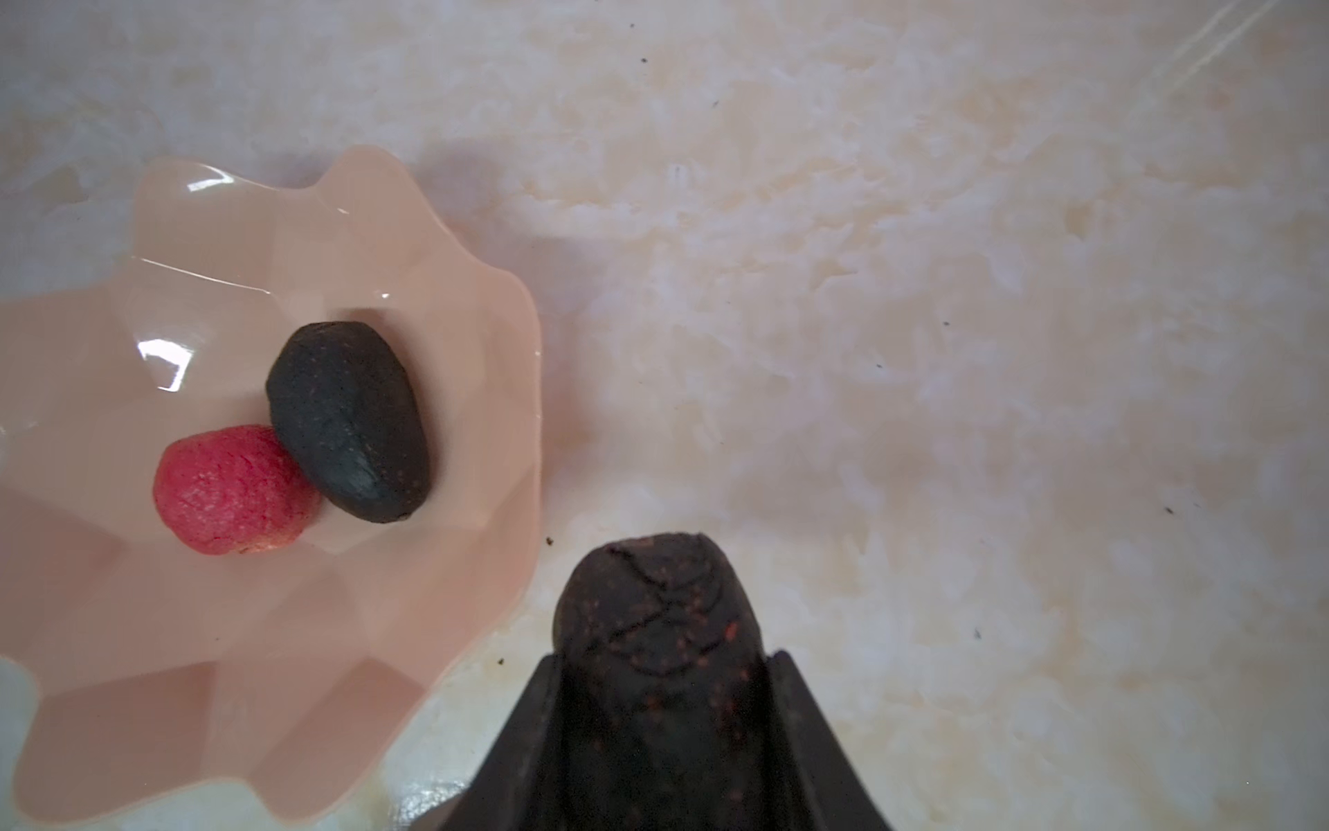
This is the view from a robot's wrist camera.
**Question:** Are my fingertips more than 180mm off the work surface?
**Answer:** no

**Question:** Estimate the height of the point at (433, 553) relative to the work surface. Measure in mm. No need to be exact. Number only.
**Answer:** 18

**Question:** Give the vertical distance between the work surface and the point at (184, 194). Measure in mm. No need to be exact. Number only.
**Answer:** 61

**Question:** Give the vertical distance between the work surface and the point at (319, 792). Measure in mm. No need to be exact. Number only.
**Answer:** 65

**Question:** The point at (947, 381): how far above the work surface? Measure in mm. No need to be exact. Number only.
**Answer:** 0

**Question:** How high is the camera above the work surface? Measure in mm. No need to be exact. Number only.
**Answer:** 239

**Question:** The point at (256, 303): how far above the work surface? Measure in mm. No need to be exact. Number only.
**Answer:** 25

